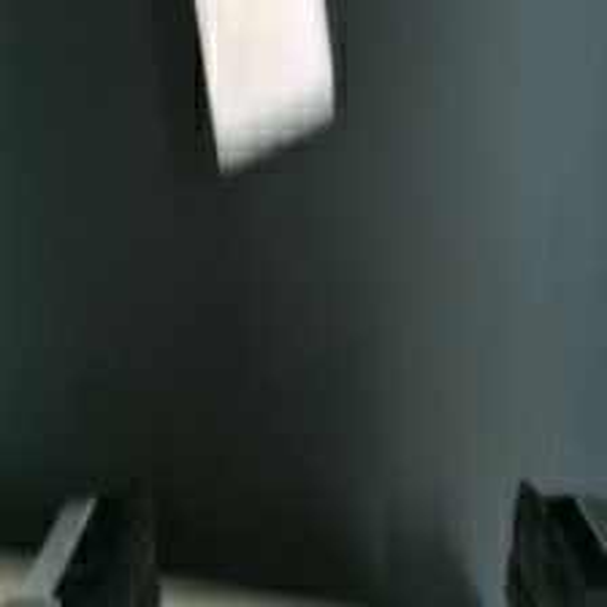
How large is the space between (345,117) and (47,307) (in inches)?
4.14

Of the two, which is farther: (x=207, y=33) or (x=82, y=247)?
(x=82, y=247)

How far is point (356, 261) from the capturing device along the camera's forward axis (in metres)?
0.146

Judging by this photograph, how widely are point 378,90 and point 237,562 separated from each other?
0.103 meters

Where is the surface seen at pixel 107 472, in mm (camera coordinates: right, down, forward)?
(-69, 34, 148)

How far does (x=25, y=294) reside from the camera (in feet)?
0.468

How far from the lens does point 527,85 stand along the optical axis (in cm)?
14.3

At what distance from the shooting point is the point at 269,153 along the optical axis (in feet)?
0.464

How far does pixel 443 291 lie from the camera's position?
14.8cm

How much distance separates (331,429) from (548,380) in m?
0.077

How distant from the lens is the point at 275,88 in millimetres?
110

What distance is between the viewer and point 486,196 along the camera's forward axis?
0.479 feet

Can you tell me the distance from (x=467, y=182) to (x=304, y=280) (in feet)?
0.191

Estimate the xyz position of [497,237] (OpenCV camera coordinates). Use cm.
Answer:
(6.5, -1.2, 14.7)

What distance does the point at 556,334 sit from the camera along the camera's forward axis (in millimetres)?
151

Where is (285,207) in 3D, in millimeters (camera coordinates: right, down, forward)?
(-7, -17, 143)

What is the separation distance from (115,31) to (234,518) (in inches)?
3.89

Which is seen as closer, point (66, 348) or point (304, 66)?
point (304, 66)

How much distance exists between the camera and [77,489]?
0.148 m

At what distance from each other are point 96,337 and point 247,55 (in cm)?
7.8
